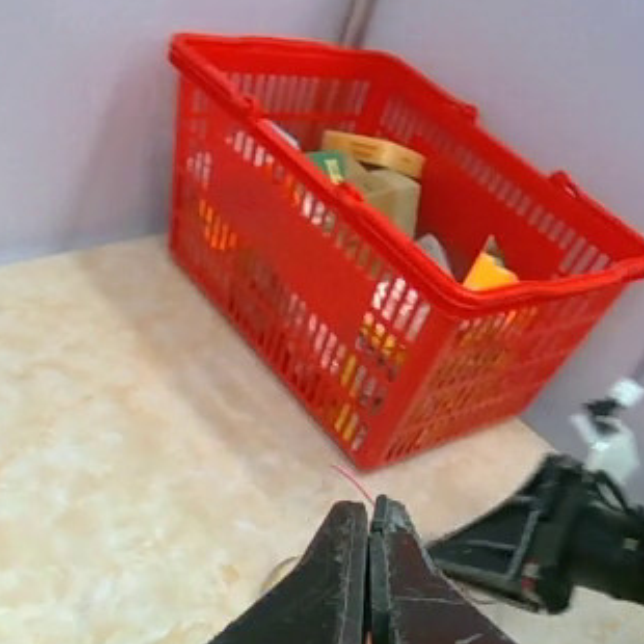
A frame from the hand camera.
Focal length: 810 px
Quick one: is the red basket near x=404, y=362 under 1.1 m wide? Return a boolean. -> True
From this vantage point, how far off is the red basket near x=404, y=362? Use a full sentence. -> The estimated depth of the red basket near x=404, y=362 from the camera is 67.7 cm.
